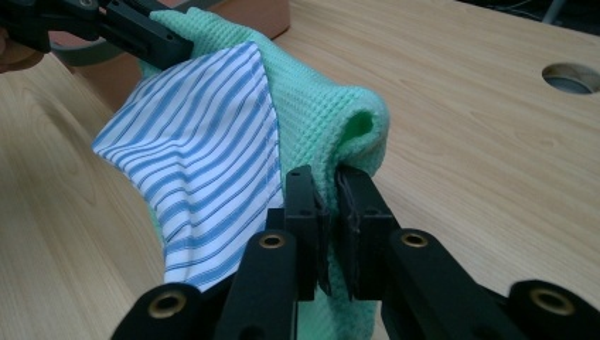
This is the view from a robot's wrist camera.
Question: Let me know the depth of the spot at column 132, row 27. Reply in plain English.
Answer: The scene depth at the spot at column 132, row 27 is 6.0 inches.

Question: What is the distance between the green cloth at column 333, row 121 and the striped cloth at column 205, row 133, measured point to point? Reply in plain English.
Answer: As the crow flies, the green cloth at column 333, row 121 to the striped cloth at column 205, row 133 is 3.2 inches.

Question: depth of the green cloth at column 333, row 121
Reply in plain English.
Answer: The scene depth at the green cloth at column 333, row 121 is 3.7 inches.

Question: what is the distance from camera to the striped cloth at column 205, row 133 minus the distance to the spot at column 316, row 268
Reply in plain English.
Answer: The distance from the camera to the striped cloth at column 205, row 133 minus the distance to the spot at column 316, row 268 comes out to 3.1 inches.

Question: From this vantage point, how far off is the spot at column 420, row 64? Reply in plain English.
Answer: In camera coordinates, the spot at column 420, row 64 has a depth of 13.0 inches.

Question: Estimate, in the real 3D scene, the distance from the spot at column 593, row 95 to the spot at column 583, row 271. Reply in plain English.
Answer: The real-world distance between the spot at column 593, row 95 and the spot at column 583, row 271 is approximately 7.1 inches.

